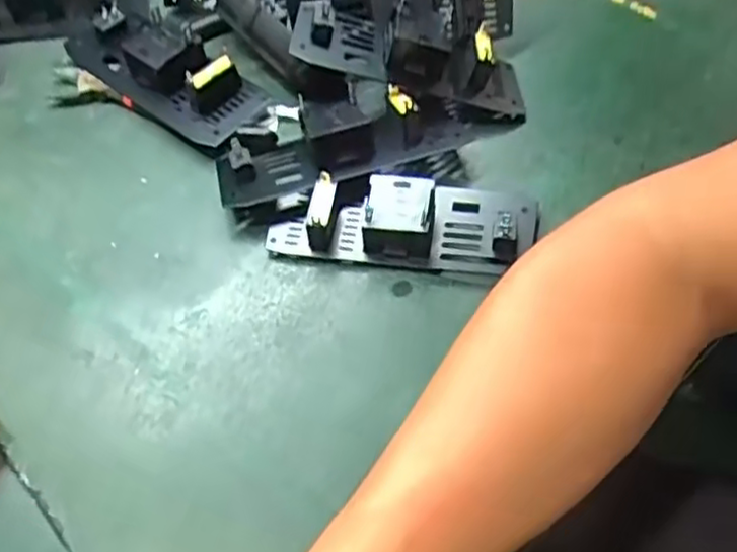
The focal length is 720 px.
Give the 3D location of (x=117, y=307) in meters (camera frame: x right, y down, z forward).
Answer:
(-0.127, 0.016, 0.369)

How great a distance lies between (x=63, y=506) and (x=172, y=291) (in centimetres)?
11.6

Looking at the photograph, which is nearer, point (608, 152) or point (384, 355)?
point (384, 355)

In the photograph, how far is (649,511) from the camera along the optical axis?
0.42 m

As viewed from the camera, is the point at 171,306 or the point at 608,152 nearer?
the point at 171,306

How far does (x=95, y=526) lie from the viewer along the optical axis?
30.6 centimetres

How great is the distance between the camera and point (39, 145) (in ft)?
1.43

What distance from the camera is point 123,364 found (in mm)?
350

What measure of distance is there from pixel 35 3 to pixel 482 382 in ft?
1.33

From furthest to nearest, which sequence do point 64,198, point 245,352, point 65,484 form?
1. point 64,198
2. point 245,352
3. point 65,484

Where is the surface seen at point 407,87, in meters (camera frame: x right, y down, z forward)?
(0.023, -0.109, 0.421)

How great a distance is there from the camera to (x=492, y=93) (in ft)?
1.42

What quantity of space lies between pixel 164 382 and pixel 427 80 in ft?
0.74

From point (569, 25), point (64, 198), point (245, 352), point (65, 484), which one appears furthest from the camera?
point (569, 25)

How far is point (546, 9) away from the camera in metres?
0.48

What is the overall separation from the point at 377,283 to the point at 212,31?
212mm

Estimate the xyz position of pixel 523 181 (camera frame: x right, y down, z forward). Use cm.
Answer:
(8.7, -5.3, 40.3)

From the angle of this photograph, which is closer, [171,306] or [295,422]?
[295,422]

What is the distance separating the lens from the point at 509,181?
40.3cm

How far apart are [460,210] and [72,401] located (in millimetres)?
217

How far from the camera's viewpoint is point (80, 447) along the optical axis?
0.33 metres

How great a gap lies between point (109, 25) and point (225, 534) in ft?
1.08

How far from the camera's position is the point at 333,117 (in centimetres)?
40.0
